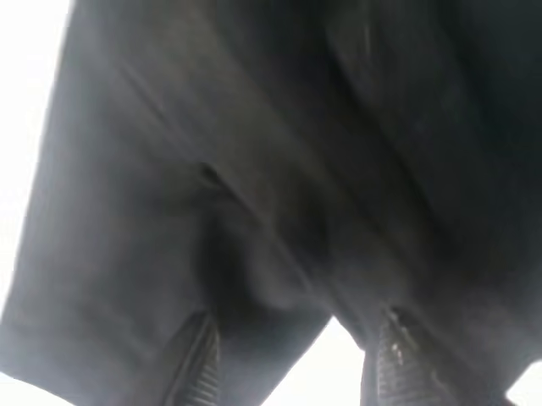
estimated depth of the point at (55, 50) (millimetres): 167
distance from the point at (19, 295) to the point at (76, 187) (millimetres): 47
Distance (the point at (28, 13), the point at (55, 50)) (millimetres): 14
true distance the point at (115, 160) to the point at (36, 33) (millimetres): 47
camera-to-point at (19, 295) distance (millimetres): 184
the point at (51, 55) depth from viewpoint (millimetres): 167
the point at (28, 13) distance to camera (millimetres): 165
